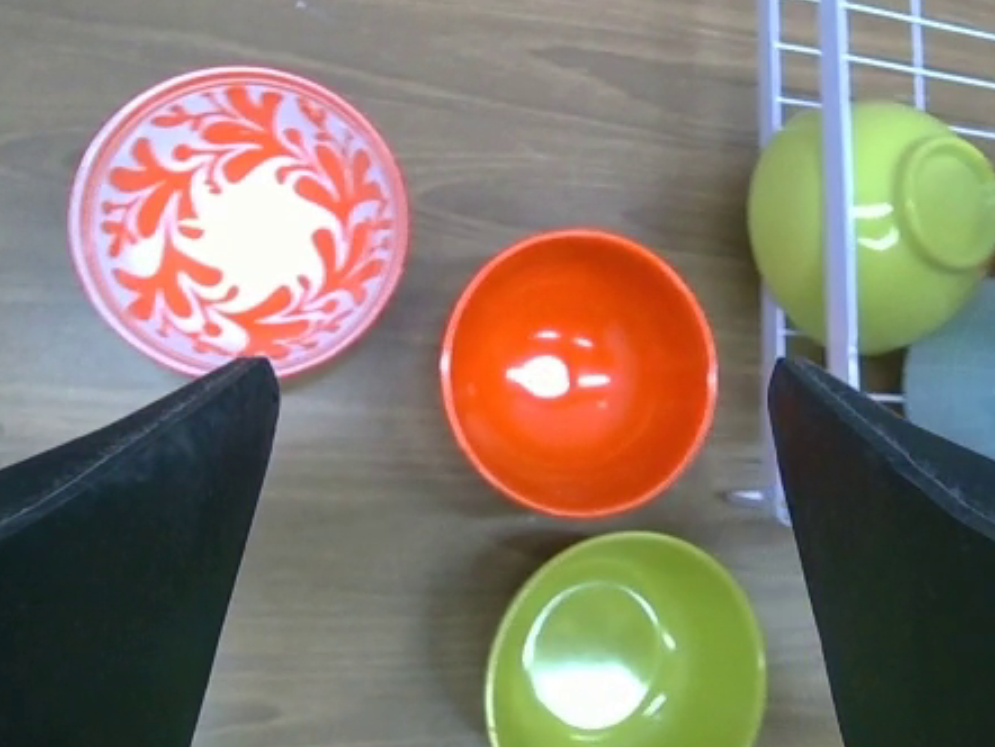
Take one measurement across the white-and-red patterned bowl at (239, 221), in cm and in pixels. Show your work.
True span ≈ 11.5 cm
Edges: (68, 221), (408, 221)
Span in pixels = 408 - 68 = 340 px
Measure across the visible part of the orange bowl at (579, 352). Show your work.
True span ≈ 11.0 cm
Edges: (578, 230), (578, 516)
Span in pixels = 516 - 230 = 286 px
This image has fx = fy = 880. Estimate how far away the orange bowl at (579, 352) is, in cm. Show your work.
Depth = focal length · true span / span in pixels = 880 · 11.0 / 286 = 33.8 cm
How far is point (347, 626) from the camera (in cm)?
35.4
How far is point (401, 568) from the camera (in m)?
0.363
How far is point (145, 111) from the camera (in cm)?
31.3
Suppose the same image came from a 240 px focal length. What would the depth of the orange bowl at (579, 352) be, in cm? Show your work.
Depth = focal length · true span / span in pixels = 240 · 11.0 / 286 = 9.2 cm
